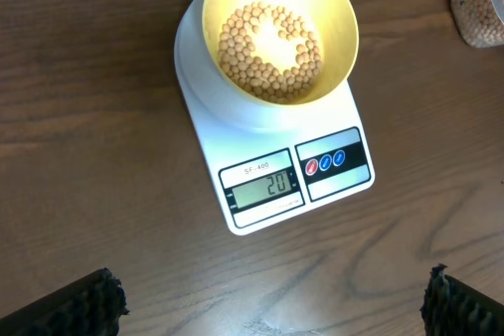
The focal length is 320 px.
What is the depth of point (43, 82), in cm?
27.2
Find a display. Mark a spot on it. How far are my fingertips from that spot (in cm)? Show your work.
Where the fingertips would meet: at (272, 293), depth ≈ 9.5 cm
Display: at (265, 188), depth ≈ 29.1 cm
Forward = object depth - fingertip depth = 29.1 - 9.5 = 19.6 cm
Right of the fingertips ≈ -0.8 cm
Down from the fingertips ≈ -2.5 cm
Straight-line distance = √(forward² + right² + down²) = √(19.6² + (-0.8)² + (-2.5)²) = 19.8 cm
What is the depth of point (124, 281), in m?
0.276
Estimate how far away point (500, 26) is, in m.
0.323
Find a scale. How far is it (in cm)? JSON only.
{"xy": [287, 167], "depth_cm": 29.5}
